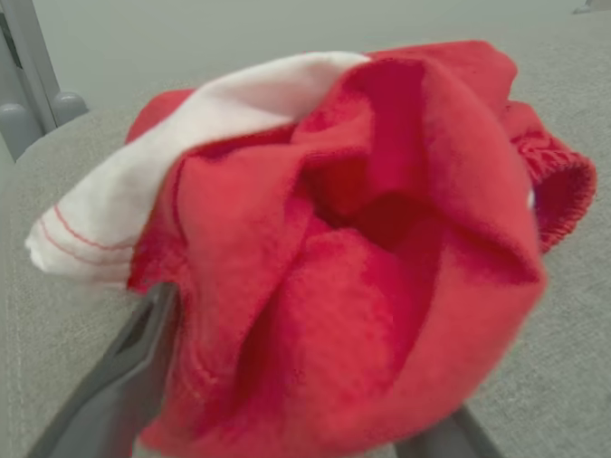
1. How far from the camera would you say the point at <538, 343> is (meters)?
0.170 m
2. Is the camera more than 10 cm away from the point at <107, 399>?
no
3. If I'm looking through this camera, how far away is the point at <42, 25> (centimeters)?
49.4 cm
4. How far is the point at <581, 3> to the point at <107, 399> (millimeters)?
1142 mm
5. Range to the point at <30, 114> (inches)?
21.2 in
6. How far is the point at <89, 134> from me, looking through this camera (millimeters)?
295 mm
